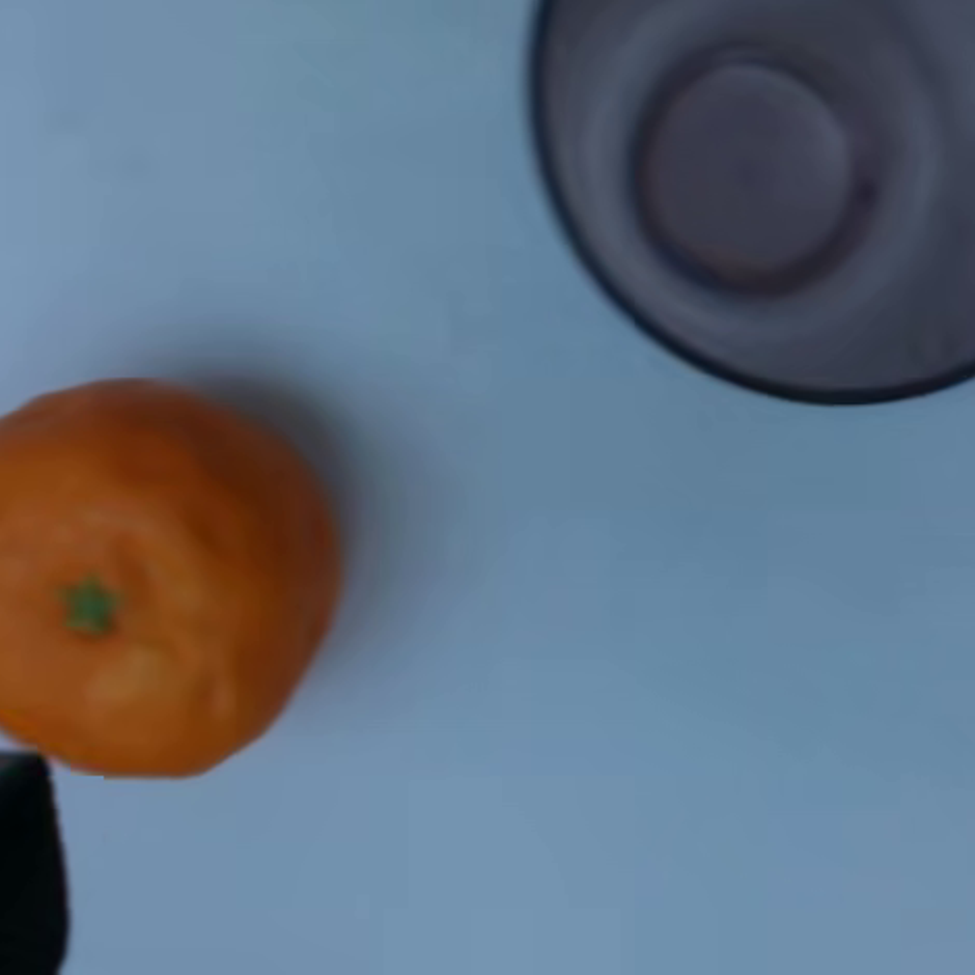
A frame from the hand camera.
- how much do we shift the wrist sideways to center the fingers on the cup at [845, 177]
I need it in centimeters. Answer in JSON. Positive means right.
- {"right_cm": 6.2}
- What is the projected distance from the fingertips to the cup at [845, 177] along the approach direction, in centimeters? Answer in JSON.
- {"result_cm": 14.4}
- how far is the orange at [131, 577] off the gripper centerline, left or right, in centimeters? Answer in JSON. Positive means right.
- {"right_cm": -6.6}
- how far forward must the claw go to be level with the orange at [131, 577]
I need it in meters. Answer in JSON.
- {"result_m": 0.089}
